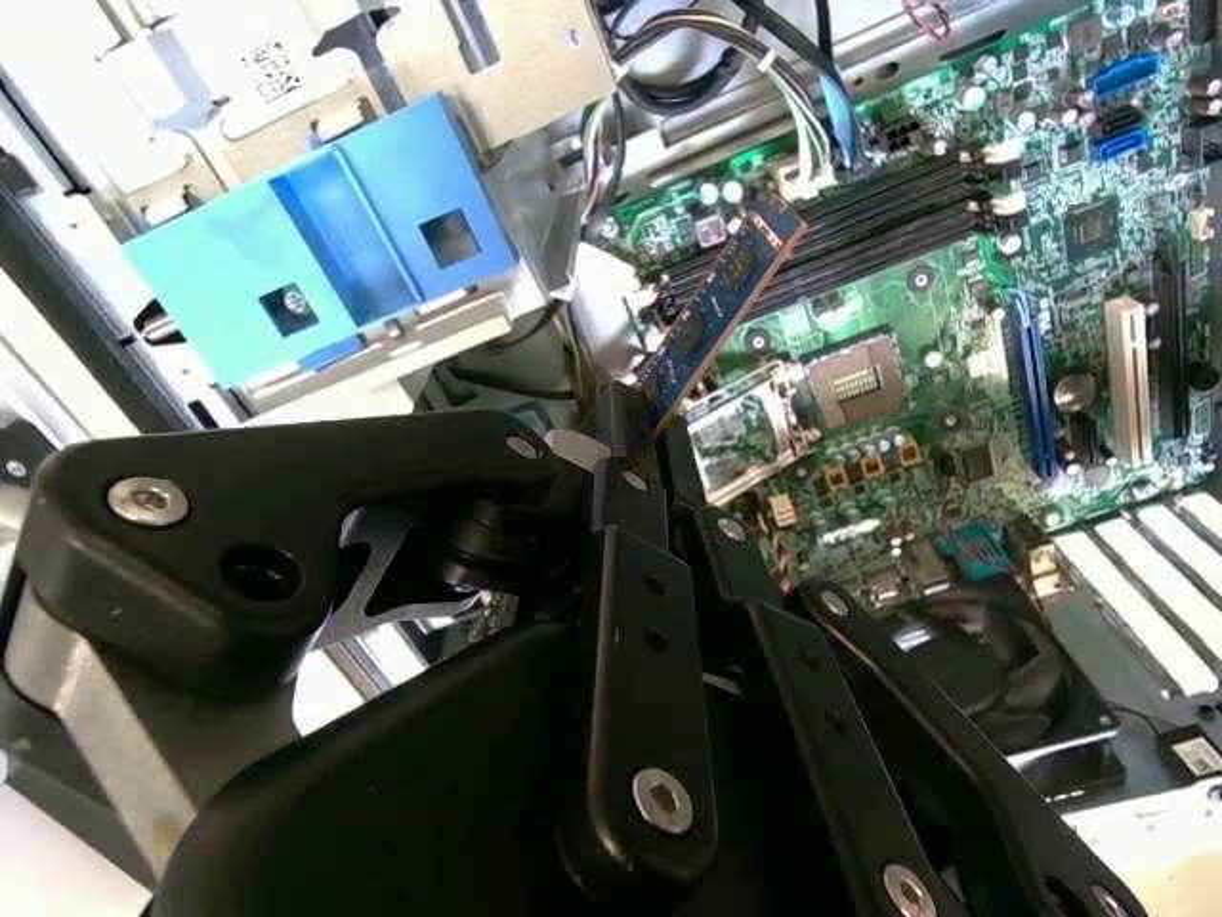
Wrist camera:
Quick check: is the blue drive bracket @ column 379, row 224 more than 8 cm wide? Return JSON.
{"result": false}
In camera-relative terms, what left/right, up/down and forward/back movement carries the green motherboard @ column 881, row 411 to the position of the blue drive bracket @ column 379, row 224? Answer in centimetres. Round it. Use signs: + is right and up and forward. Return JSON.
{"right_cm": -18, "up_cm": 3, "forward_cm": -19}
